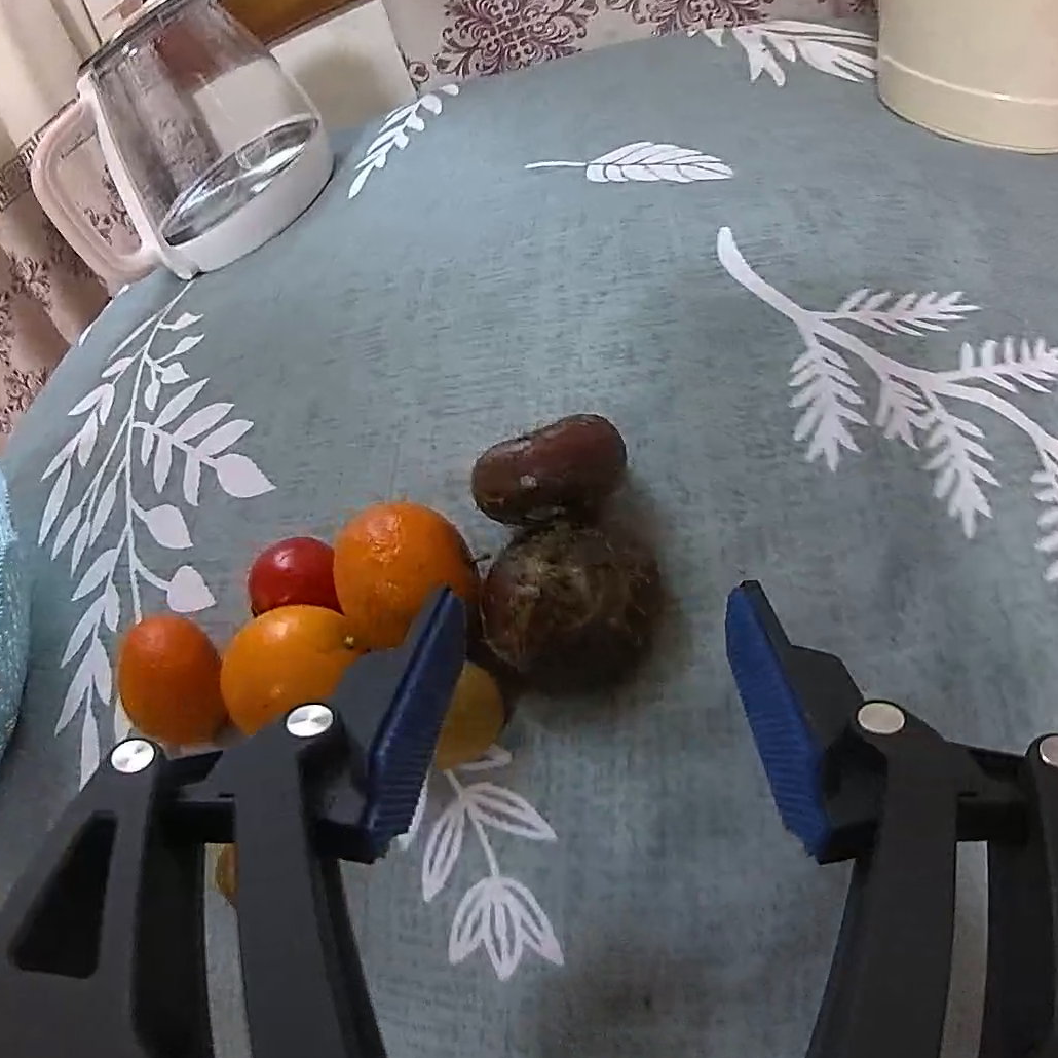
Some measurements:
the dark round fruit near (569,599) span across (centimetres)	3.9
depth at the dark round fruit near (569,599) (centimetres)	13.2
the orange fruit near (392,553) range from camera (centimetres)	13.9
